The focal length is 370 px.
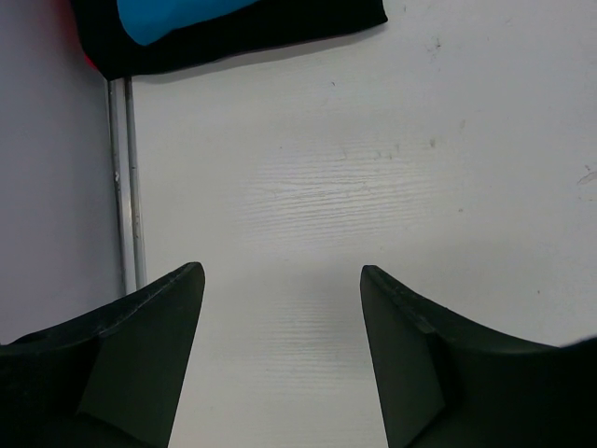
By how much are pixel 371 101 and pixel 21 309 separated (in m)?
0.332

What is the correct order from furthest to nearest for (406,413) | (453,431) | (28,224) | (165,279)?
(28,224) → (165,279) → (406,413) → (453,431)

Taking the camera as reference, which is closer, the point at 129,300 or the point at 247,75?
the point at 129,300

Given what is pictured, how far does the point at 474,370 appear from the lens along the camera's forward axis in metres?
0.058

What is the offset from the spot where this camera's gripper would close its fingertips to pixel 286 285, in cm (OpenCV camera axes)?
(-0.2, 3.3, 18.3)

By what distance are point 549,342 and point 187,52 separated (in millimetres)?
394

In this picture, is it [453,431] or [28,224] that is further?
[28,224]

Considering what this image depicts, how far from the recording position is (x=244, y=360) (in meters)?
0.337

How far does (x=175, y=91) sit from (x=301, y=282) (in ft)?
0.715

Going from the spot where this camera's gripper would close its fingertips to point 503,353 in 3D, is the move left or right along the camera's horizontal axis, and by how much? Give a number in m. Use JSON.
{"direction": "right", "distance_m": 0.036}

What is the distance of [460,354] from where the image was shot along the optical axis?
0.062 metres

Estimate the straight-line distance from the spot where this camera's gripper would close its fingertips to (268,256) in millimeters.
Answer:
187

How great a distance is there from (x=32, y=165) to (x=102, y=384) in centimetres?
29.5

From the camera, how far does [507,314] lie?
30.4cm

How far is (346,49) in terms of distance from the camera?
0.326m

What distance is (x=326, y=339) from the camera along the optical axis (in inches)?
12.86

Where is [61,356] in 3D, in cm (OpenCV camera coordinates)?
(-4.0, 2.1, 6.1)

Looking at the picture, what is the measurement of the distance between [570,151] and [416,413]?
1.026ft

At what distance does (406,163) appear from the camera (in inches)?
12.51

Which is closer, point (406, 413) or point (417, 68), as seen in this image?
point (406, 413)

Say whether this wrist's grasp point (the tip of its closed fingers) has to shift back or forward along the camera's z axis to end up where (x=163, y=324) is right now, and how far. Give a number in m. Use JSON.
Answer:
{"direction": "back", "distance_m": 0.041}

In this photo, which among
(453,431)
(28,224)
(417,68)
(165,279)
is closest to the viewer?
(453,431)

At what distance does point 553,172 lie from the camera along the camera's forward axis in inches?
11.84

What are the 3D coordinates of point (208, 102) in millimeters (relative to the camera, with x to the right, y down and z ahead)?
(-82, -121, 344)

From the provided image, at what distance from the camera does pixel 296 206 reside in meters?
0.331

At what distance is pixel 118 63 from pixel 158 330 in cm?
30.1

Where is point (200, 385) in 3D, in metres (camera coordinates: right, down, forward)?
(-0.090, 0.147, 0.344)
